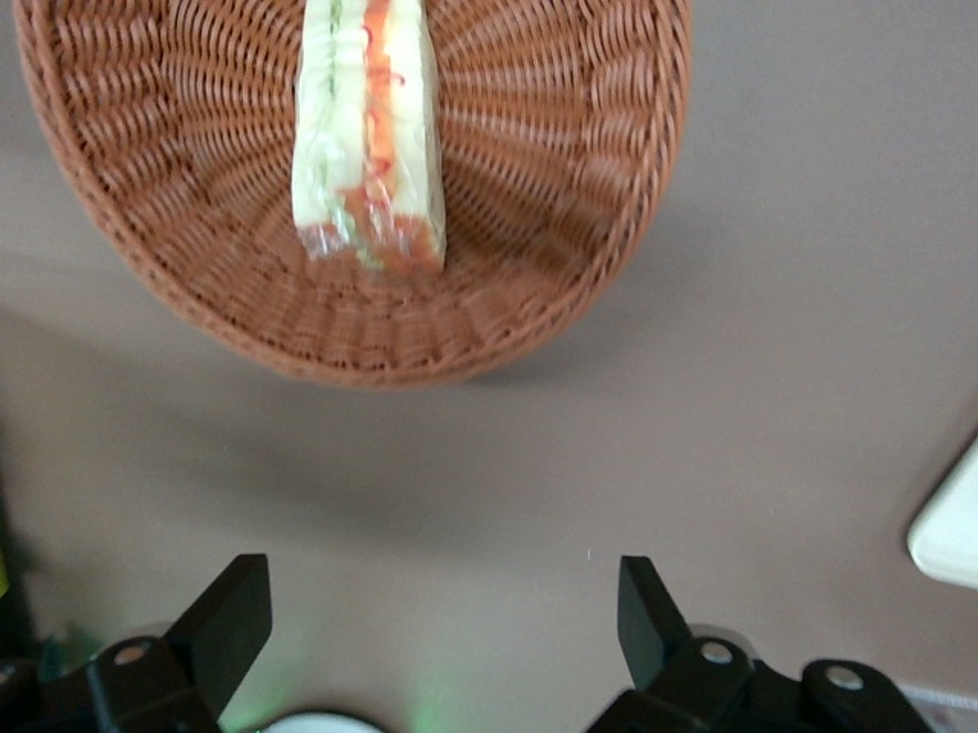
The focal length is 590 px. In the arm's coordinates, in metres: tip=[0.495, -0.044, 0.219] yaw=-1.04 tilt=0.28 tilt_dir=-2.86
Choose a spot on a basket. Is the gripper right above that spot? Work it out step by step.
Basket: pixel (164, 100)
Where the gripper would land: (489, 343)
Error right in the image ≈ -0.170 m
Error up in the image ≈ 0.119 m
Image right, in the arm's axes = (cos(yaw), sin(yaw)) = (cos(-1.04), sin(-1.04)) = (0.506, -0.862)
Image up, in the arm's axes = (-sin(yaw), cos(yaw)) = (0.862, 0.506)
Move = error right × image right + error up × image up = -0.170 × (0.506, -0.862) + 0.119 × (0.862, 0.506) = (0.017, 0.207) m
New position = tip + move = (0.495, -0.044) + (0.017, 0.207) = (0.512, 0.163) m
Length of the move = √(0.017² + 0.207²) = 0.208 m
Lined up (within 0.02 m)? 0.208 ≥ 0.02, so no
